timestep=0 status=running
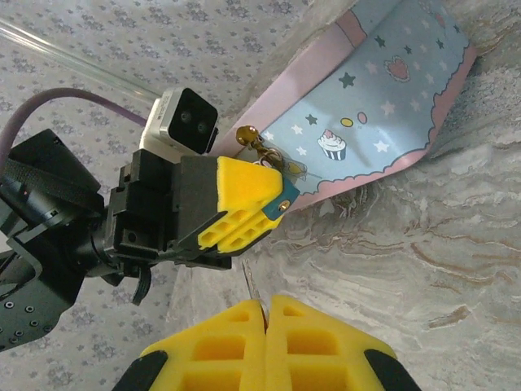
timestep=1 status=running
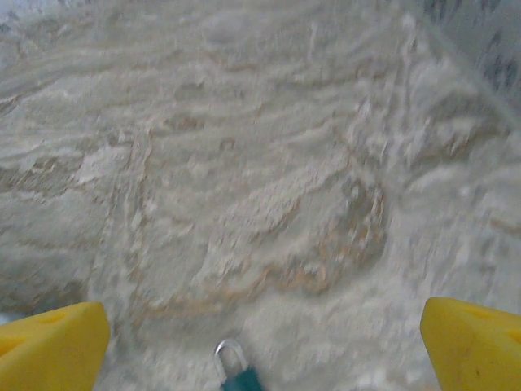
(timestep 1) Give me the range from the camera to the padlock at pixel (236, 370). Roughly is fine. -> 22 cm
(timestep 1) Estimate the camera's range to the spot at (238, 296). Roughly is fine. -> 24 cm
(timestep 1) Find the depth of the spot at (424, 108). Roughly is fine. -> 29 cm
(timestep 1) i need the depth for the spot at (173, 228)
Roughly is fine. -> 26 cm
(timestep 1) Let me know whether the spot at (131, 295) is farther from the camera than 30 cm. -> nope
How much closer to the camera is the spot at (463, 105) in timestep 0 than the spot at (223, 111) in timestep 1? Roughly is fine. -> 10 cm
